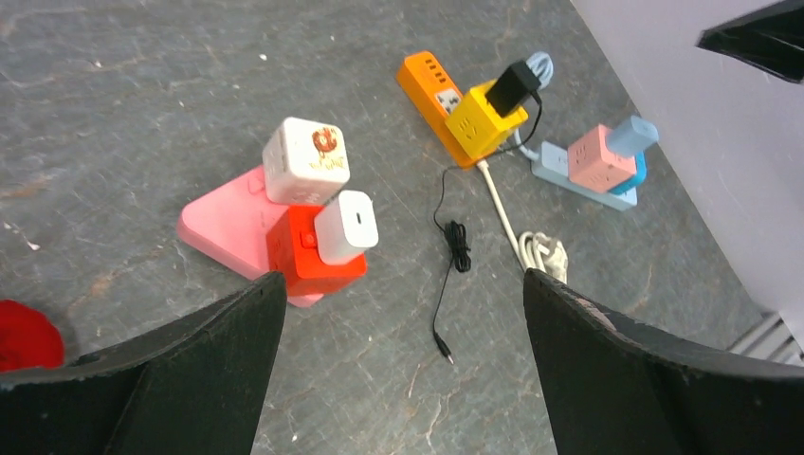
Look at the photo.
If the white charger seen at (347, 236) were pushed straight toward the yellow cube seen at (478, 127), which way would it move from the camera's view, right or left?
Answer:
right
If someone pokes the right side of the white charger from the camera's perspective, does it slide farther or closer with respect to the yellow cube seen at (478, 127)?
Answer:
farther
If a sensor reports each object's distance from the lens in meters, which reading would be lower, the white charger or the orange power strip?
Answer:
the white charger
